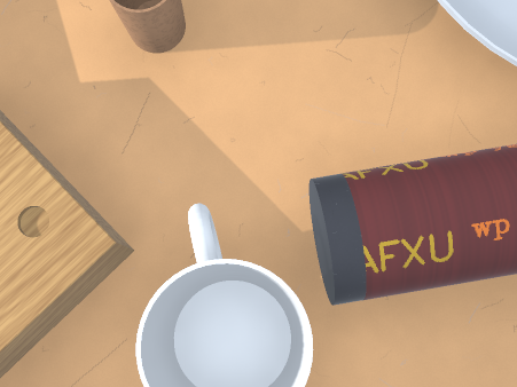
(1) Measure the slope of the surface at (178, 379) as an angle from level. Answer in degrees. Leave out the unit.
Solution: 84
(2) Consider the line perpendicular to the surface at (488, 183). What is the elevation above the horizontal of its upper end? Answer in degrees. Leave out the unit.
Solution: 70
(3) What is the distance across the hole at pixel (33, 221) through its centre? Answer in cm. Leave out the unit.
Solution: 1.5
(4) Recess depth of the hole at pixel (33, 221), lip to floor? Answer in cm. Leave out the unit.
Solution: 0.4
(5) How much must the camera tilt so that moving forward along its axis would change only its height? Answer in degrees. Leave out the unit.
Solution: 10
